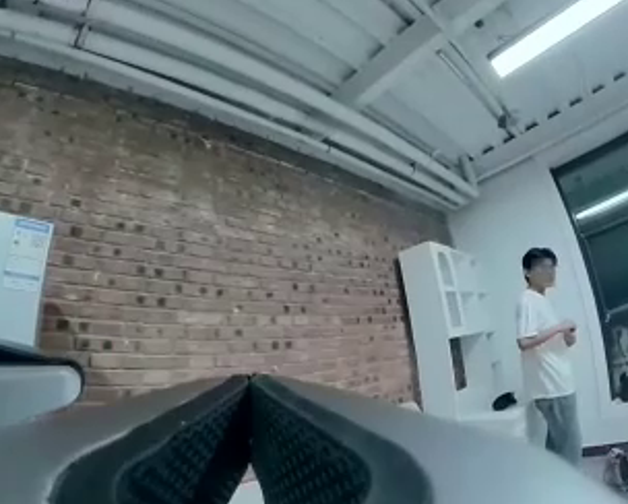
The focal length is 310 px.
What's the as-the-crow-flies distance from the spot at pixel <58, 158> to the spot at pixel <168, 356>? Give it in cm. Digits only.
93.3
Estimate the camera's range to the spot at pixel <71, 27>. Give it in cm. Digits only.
84.4
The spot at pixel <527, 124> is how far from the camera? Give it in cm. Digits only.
259.6
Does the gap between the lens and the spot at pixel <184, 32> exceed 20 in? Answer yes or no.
Yes
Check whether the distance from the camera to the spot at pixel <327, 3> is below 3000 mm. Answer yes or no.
Yes
